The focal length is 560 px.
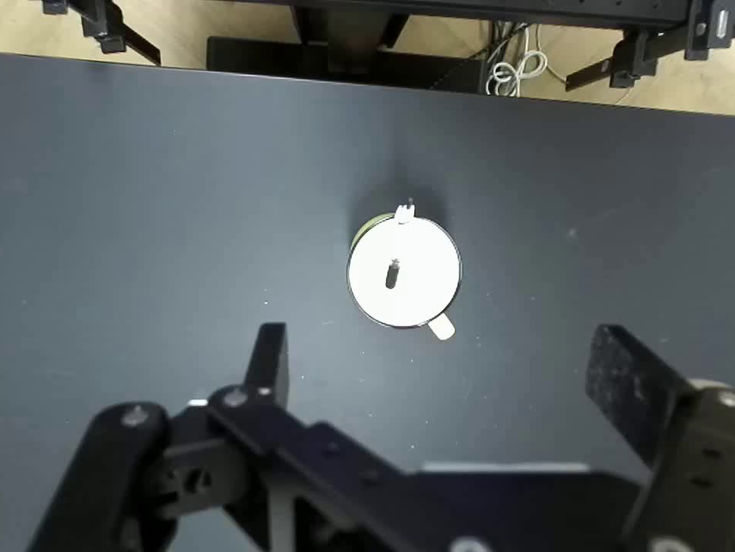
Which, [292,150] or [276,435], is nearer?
[276,435]

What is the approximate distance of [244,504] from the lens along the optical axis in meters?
0.113

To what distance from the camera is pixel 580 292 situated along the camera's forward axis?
57.2 centimetres

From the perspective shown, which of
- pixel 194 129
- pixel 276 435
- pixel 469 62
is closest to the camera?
pixel 276 435

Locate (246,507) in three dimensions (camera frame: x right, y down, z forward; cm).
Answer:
(-2.5, 4.7, 11.2)

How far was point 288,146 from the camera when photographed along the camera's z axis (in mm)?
526

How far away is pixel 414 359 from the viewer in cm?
57.4

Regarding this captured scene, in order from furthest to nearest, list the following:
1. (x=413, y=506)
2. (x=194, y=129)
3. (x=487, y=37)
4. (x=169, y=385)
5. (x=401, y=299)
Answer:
(x=487, y=37)
(x=169, y=385)
(x=194, y=129)
(x=401, y=299)
(x=413, y=506)

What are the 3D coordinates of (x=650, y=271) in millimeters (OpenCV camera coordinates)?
(279, -4, 572)

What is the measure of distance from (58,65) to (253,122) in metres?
0.182

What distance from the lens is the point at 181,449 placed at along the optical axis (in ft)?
0.351

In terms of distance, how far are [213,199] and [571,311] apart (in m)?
0.370

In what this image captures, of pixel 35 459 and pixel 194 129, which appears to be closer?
pixel 194 129

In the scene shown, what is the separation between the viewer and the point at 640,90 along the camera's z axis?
4.295 ft

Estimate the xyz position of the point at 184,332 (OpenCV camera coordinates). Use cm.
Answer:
(-18.3, 5.6, 55.1)

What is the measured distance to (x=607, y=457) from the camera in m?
0.608

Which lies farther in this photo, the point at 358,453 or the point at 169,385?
the point at 169,385

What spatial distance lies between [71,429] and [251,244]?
0.270 m

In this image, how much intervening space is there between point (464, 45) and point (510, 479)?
1.305 metres

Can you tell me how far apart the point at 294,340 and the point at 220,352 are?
76 mm

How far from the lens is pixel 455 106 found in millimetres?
529

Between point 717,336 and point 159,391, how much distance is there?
0.569m

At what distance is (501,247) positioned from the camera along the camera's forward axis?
558 millimetres
